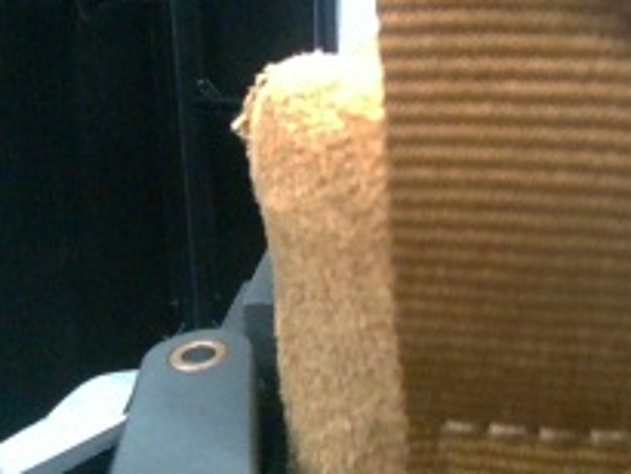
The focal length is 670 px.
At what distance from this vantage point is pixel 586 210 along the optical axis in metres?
0.052

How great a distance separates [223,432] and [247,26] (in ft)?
4.642

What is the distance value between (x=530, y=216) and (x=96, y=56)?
1422 mm

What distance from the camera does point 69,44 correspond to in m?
1.315

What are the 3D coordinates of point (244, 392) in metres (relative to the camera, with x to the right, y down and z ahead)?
(-0.007, 0.017, 0.076)

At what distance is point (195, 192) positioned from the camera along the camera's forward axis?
4.771ft

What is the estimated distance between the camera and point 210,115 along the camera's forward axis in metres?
1.422

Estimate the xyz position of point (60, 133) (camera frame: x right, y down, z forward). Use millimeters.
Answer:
(-478, -199, 1346)

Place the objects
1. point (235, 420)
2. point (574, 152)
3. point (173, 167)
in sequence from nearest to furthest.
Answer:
1. point (574, 152)
2. point (235, 420)
3. point (173, 167)

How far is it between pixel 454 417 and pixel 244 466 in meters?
0.020

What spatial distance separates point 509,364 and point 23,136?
4.473 feet

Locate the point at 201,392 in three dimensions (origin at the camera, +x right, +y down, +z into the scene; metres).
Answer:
(-0.012, 0.017, 0.077)

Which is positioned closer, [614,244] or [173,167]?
[614,244]

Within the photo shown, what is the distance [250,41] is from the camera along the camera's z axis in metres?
1.410

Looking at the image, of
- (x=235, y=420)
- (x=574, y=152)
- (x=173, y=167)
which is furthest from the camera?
(x=173, y=167)

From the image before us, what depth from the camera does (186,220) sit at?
145.8 centimetres

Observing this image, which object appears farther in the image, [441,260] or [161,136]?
[161,136]

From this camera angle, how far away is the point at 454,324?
58mm

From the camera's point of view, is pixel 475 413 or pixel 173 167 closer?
pixel 475 413

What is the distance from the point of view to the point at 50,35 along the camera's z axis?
1.283 m

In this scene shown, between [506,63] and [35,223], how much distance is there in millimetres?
1407

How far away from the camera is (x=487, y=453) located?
0.201ft

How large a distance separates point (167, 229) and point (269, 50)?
1.460 ft
